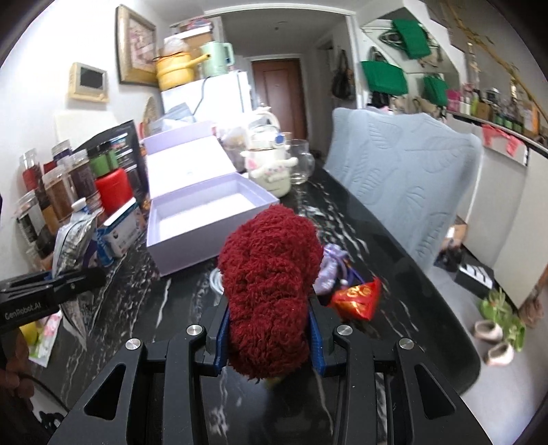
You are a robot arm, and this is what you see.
Q1. How far away from the viewer does the red packet at pixel (358, 296) sit?
Options: 17 cm | 9 cm | 33 cm | 64 cm
A1. 17 cm

Q2. How far away from the viewer does the spot at (124, 289) sit?
Options: 28 cm | 53 cm | 194 cm | 101 cm
A2. 28 cm

Q3. How far away from the viewer does the teapot at pixel (270, 168) sit?
Options: 75 cm | 22 cm | 41 cm
A3. 41 cm

Q4. How far away from the viewer does the spot at (314, 264) sit?
Options: 4 cm | 7 cm | 11 cm
A4. 11 cm

Q5. How far away from the viewer does the small purple plush at pixel (330, 269) sit?
Options: 12 cm | 23 cm
A5. 23 cm

